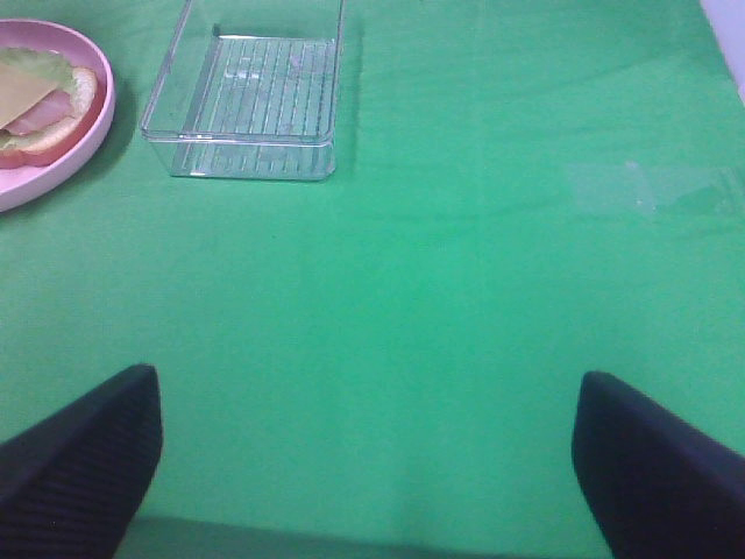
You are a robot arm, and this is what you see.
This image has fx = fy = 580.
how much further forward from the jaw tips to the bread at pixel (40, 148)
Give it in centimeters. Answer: That'd be 32.2 cm.
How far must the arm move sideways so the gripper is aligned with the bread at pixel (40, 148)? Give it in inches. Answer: 9.0 in left, approximately.
